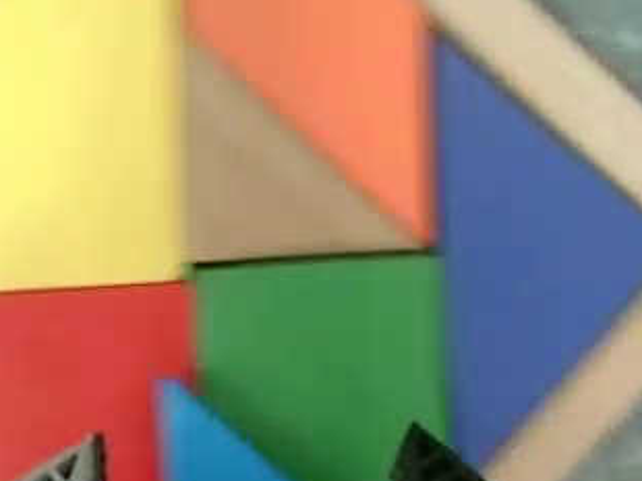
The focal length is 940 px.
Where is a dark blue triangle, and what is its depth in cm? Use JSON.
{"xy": [535, 231], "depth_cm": 13.0}
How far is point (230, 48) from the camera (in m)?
0.130
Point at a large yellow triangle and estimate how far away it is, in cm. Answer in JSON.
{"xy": [9, 139], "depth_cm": 13.0}
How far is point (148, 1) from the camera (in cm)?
13.0
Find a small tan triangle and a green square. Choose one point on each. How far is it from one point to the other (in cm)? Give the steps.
Small tan triangle: pixel (255, 183), depth ~ 13.1 cm
Green square: pixel (317, 357), depth ~ 13.1 cm
Offset across the image ~ 2.6 cm
Depth offset = 13.1 - 13.1 = 0.0 cm
Total distance = sqrt(offset across the image**2 + depth offset**2) = sqrt(2.6**2 + 0.0**2) = 2.6 cm
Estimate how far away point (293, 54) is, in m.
0.130
